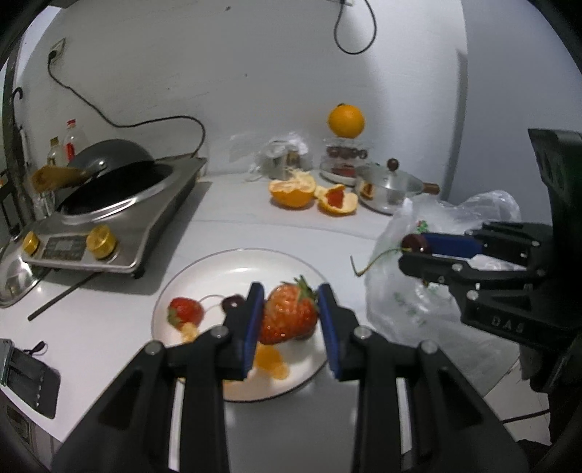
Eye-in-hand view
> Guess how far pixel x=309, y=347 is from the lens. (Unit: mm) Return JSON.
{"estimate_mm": 191}
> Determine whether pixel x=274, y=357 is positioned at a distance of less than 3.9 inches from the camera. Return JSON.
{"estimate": false}
